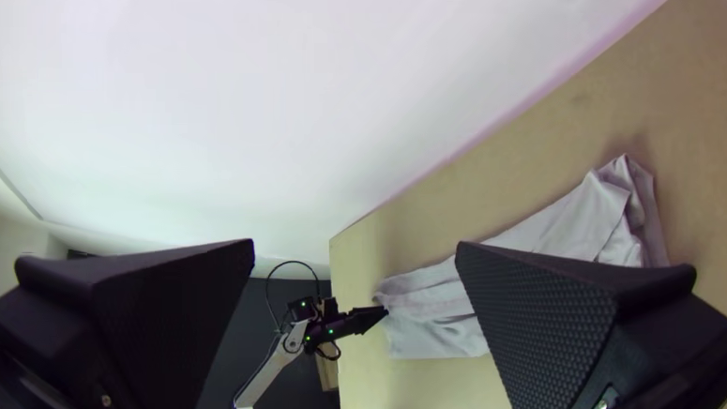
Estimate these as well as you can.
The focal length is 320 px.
<question>What's the camera depth reading for the shirt seen at (572, 220), in millimetres? Roughly is fine. Tell me briefly.</question>
<answer>392 mm, roughly.</answer>
<question>What's the camera depth reading for pixel (159, 202), in millimetres? Roughly is fine. Tell me briefly.</question>
<answer>752 mm, roughly.</answer>
<question>What's the camera depth reading for pixel (325, 2), in millimetres? Roughly is fine. Tell me briefly.</question>
<answer>301 mm, roughly.</answer>
<question>What's the camera depth reading for pixel (315, 382), in millimetres? Roughly is fine. Tell me briefly.</question>
<answer>1753 mm, roughly.</answer>
<question>What's the camera depth reading for pixel (565, 43), in millimetres? Roughly is fine. Tell me briefly.</question>
<answer>359 mm, roughly.</answer>
